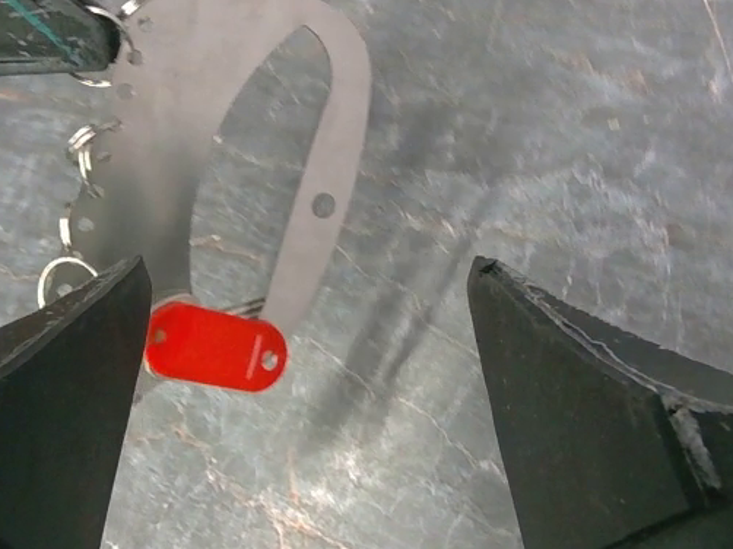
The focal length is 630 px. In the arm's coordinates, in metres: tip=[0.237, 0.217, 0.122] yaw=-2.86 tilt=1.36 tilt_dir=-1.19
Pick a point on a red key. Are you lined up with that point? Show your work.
Red key: pixel (212, 348)
Where the gripper would land if it went straight down: (429, 364)
Gap right in the image ≈ -0.045 m
Gap up in the image ≈ -0.008 m (measured parallel to the ground, though from here the point appears above the landing spot)
Image right, in the arm's axes = (cos(yaw), sin(yaw)) = (cos(-2.86), sin(-2.86)) = (-0.961, -0.278)
Image up, in the arm's axes = (-sin(yaw), cos(yaw)) = (0.278, -0.961)
Move = gap right × image right + gap up × image up = -0.045 × (-0.961, -0.278) + (-0.008) × (0.278, -0.961) = (0.041, 0.020) m
Goal = tip + move = (0.237, 0.217) + (0.041, 0.020) = (0.278, 0.237) m
Distance to move = √(0.041² + 0.020²) = 0.046 m
Lined up (within 0.02 m)? 0.046 ≥ 0.02, so no
